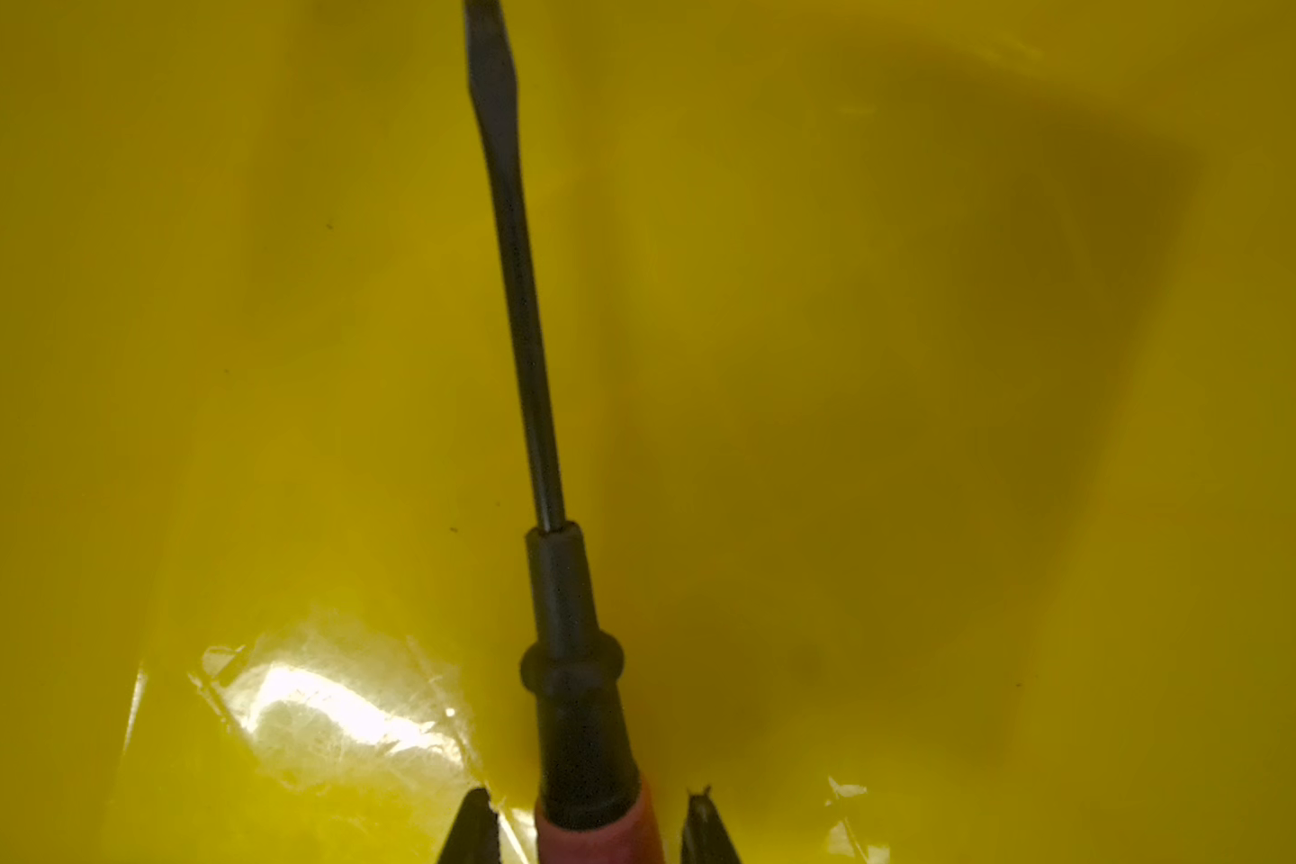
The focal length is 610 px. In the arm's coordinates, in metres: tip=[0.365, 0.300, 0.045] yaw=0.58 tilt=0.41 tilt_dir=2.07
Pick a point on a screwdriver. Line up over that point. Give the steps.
Screwdriver: at (600, 850)
Spot straight below the gripper: (626, 822)
Offset right in the image ≈ -0.004 m
Offset up in the image ≈ 0.004 m
Image right, in the arm's axes = (cos(yaw), sin(yaw)) = (cos(0.58), sin(0.58)) = (0.836, 0.548)
Image up, in the arm's axes = (-sin(yaw), cos(yaw)) = (-0.548, 0.836)
Move = offset right × image right + offset up × image up = -0.004 × (0.836, 0.548) + 0.004 × (-0.548, 0.836) = (-0.006, 0.001) m
New position = tip + move = (0.365, 0.300) + (-0.006, 0.001) = (0.359, 0.301) m
Distance to move = √((-0.006)² + 0.001²) = 0.006 m
Lined up before the move (within 0.02 m)? 0.006 < 0.02, so yes
